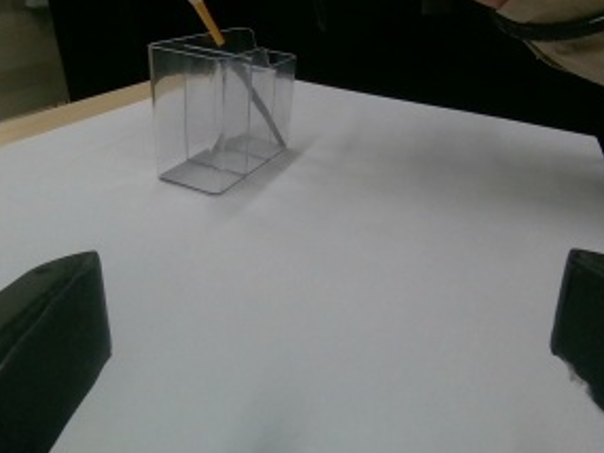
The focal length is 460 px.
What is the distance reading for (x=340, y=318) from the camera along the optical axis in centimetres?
24.4

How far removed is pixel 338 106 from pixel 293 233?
312 millimetres

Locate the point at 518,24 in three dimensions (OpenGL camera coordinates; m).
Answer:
(0.171, 0.161, -0.374)

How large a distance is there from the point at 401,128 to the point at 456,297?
304 millimetres

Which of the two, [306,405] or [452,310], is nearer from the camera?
[306,405]

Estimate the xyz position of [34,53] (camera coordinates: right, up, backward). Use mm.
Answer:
(-926, 599, -1562)

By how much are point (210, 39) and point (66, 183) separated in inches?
6.38

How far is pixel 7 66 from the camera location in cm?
148.4

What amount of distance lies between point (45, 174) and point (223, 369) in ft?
0.791

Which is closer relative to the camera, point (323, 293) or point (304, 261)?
point (323, 293)

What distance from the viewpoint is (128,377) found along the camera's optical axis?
0.195 metres

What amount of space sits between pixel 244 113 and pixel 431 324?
0.664ft

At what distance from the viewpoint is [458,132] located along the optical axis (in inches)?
21.14

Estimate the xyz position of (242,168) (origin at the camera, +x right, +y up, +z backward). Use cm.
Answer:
(-4.8, 4.6, -36.7)

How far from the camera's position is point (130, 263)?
26.5 centimetres

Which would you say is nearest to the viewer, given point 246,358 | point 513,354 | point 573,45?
point 246,358

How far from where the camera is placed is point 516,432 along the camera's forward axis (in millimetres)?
194

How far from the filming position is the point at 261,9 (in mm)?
1074

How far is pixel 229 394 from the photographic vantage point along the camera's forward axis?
194 millimetres

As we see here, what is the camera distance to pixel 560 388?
0.219 m

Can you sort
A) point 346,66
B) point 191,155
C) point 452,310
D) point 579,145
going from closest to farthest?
1. point 452,310
2. point 191,155
3. point 579,145
4. point 346,66

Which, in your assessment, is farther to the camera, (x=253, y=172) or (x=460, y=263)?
(x=253, y=172)

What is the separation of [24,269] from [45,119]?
319 mm
